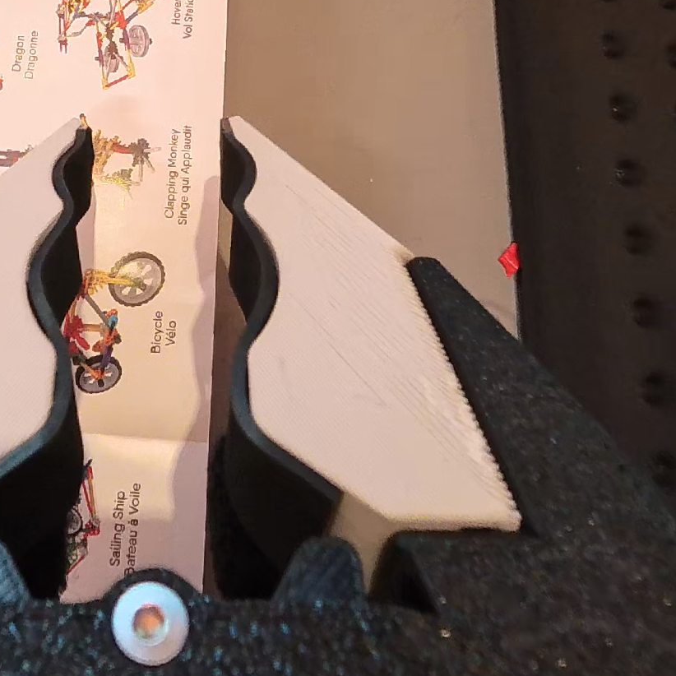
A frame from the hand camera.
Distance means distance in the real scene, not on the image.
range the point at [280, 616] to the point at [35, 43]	16 centimetres.
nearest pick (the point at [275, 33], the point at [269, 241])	The point at [269, 241].
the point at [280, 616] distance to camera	6 centimetres.
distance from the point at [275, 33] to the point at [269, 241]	14 centimetres.
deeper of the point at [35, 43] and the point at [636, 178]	The point at [636, 178].
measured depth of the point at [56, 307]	10 centimetres.
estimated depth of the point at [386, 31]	22 centimetres.
